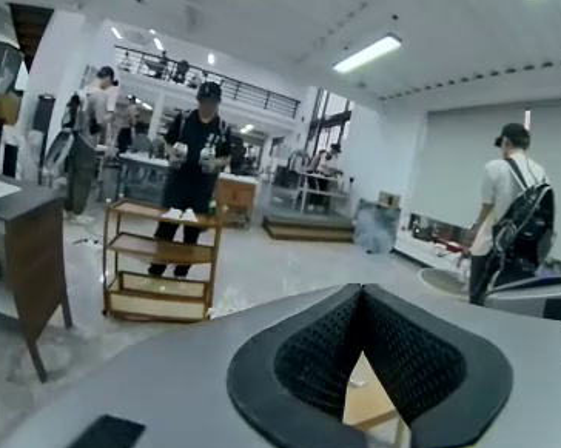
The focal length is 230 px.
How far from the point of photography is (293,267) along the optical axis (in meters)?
2.681

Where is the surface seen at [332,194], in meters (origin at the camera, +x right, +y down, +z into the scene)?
(1.003, -0.566, 4.534)

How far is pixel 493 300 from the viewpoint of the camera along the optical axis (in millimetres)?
149

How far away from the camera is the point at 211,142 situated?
1669mm

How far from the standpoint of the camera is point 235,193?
347.7 cm

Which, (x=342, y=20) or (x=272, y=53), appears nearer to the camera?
(x=342, y=20)

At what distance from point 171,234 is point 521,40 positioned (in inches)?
141.35

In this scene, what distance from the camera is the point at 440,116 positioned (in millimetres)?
2759

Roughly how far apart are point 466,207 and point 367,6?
278.9 cm

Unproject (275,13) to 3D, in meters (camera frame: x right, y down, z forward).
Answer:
(-0.237, -2.401, 2.088)

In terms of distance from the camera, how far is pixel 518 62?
4.105 ft

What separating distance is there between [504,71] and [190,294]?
3941 millimetres

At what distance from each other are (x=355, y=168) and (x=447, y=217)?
2.258m

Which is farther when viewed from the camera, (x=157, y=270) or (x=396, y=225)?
(x=396, y=225)

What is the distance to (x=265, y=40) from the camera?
281.1 centimetres

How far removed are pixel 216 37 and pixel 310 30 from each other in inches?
60.76

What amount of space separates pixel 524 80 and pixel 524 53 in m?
0.422

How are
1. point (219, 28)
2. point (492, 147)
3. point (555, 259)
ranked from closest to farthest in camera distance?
point (555, 259), point (492, 147), point (219, 28)

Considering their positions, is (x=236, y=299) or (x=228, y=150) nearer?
(x=236, y=299)

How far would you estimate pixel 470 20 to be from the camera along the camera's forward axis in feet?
3.641

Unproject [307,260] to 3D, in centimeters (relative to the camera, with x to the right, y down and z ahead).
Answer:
(31.6, 45.6, 290.4)

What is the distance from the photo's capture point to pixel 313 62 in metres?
3.049

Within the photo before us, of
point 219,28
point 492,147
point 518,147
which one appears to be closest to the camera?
point 518,147
